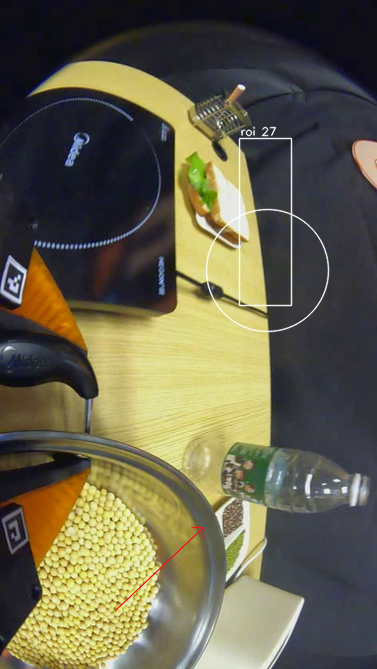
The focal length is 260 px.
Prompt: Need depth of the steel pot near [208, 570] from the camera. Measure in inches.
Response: 5.4 in

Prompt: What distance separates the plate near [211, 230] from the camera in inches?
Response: 14.1 in

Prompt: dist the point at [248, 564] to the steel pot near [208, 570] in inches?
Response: 13.2 in

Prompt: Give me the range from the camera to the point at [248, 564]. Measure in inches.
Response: 12.7 in

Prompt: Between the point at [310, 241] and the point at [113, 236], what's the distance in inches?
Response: 18.8 in

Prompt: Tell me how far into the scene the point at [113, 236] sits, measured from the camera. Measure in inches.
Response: 7.1 in

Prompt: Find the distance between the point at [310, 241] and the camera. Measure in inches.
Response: 18.4 in

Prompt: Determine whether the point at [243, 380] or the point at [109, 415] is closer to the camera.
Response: The point at [109, 415]

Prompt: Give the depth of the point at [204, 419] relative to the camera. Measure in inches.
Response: 12.4 in

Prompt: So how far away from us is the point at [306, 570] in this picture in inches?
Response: 11.5 in

